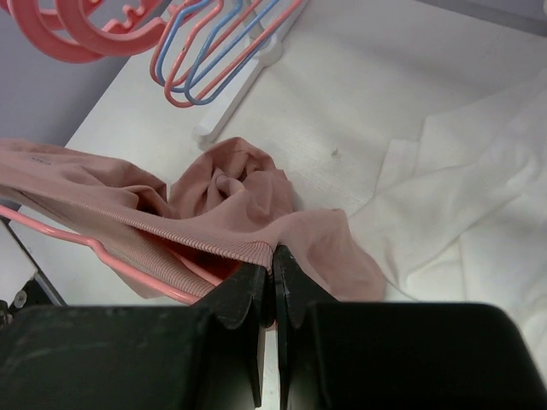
The distance between the lens and the spot at pixel (376, 177) is forty-four centimetres.
Comparing the spot at pixel (343, 42) with the spot at pixel (526, 271), the object at greater depth is the spot at pixel (343, 42).
From the look of it, the spot at pixel (479, 326) is three centimetres from the camera.
distance from the spot at pixel (343, 42) to the spot at pixel (526, 271) is roughly thirty-nine centimetres
The z-distance from the camera to the spot at pixel (142, 114) is sixty-one centimetres.
The spot at pixel (193, 131) sits fifty-three centimetres from the camera.
The segment joining the spot at pixel (479, 326) and the spot at pixel (425, 29) has a length of fifty-four centimetres.
In this image, the depth of the spot at pixel (425, 29) is roughly forty-seven centimetres.
